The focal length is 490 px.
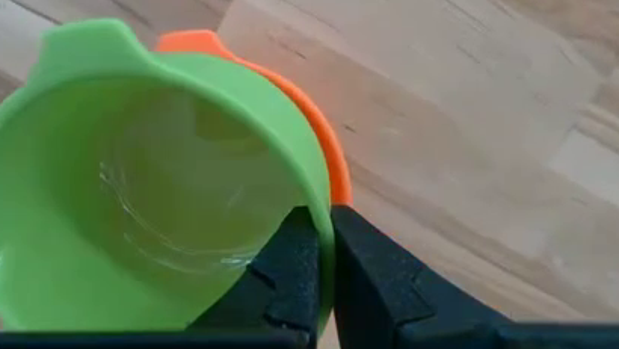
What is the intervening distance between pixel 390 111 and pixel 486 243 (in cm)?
6.7

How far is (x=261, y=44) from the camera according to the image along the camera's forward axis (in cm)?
18.8

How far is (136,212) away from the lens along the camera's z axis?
138 millimetres

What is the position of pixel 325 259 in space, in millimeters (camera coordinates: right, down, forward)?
(3, 15, 91)

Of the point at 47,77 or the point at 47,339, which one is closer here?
the point at 47,339

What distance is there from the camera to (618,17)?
181 mm

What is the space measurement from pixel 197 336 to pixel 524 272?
0.198m

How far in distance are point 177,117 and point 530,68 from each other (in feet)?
0.438

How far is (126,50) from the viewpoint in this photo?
86 millimetres

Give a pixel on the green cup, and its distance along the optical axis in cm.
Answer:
[141,203], 13.8 cm

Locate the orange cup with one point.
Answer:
(325,133)

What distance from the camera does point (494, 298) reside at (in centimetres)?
21.0

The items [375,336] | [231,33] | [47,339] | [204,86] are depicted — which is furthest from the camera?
[231,33]

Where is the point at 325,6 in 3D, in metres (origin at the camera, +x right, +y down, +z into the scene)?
(0.006, -0.064, 0.184)

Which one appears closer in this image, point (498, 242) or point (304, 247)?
point (304, 247)

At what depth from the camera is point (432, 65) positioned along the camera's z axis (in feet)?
0.616

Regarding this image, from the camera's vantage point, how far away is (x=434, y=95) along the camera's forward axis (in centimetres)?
19.1

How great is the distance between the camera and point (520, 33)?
18.4cm

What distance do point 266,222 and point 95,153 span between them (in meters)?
0.050
